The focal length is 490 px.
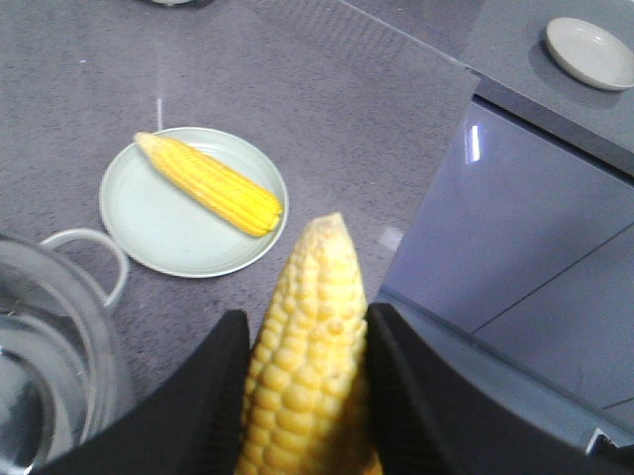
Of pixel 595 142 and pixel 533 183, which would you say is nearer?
pixel 595 142

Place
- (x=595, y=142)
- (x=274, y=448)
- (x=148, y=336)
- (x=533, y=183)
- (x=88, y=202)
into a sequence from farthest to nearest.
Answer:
(x=533, y=183) → (x=595, y=142) → (x=88, y=202) → (x=148, y=336) → (x=274, y=448)

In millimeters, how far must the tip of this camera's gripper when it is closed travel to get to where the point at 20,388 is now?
354

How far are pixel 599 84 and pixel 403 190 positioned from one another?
0.51 metres

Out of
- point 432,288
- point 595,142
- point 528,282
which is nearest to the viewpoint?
point 595,142

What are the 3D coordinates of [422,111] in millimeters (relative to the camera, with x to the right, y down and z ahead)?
(171, -156, 738)

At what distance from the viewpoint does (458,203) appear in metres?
1.07

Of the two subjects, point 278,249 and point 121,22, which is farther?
point 121,22

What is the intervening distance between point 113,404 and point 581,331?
3.881ft

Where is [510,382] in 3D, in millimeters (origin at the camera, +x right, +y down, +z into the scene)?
(595, 495, 1459)

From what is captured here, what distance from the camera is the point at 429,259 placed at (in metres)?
1.24

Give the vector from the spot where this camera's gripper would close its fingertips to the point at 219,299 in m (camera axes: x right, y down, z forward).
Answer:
(-0.089, 0.054, 0.368)

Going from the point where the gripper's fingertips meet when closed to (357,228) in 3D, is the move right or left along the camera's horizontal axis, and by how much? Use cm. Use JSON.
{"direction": "right", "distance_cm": 5.7}

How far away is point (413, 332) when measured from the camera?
0.318 feet

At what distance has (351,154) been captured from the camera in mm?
650

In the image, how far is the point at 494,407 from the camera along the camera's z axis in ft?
0.24

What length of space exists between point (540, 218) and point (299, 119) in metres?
0.60

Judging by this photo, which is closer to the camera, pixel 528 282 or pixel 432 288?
pixel 528 282

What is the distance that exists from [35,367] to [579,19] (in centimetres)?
108.2

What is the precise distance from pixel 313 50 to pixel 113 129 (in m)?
0.33

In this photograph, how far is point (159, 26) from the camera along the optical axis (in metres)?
0.70

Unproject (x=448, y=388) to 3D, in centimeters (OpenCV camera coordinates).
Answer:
(2.2, 2.8, 7.8)

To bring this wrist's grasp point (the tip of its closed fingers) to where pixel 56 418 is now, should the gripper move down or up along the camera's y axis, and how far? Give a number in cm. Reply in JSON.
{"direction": "down", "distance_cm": 11.8}

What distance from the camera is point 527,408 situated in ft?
4.67

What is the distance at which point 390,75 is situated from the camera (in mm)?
770

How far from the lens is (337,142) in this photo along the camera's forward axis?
65.6 centimetres
